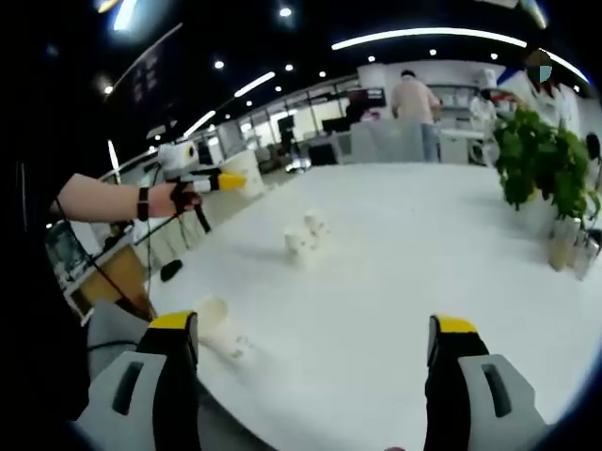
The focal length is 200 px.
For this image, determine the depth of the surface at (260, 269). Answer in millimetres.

Around 457 millimetres

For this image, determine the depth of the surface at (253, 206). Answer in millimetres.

Around 892 millimetres

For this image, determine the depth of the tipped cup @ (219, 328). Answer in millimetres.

Around 200 millimetres

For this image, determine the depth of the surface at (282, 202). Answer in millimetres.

Around 835 millimetres

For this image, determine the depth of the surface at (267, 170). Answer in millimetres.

Around 5783 millimetres

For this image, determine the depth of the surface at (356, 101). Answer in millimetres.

Around 2499 millimetres

